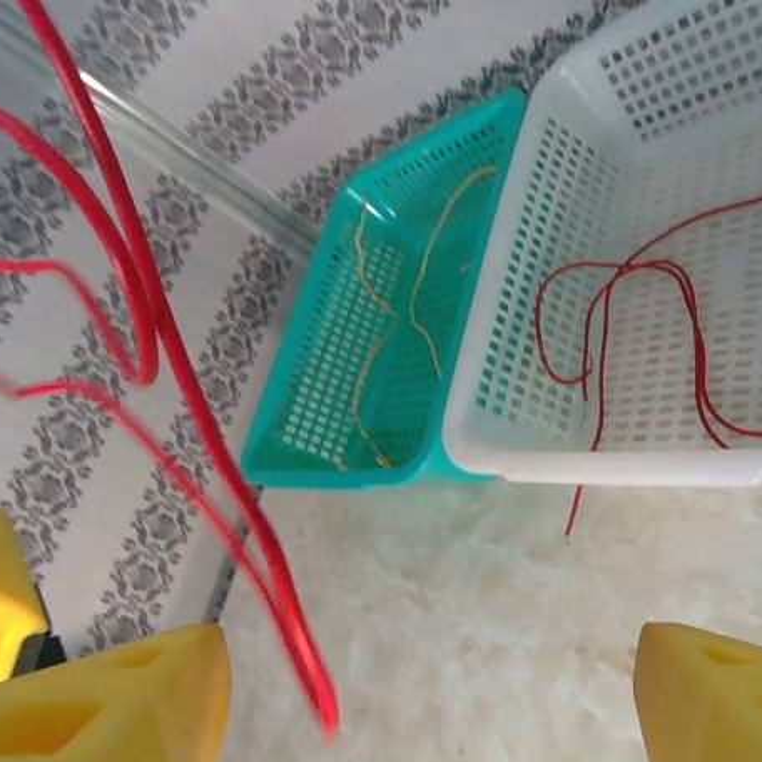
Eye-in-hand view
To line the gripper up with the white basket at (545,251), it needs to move 8.8 cm right.
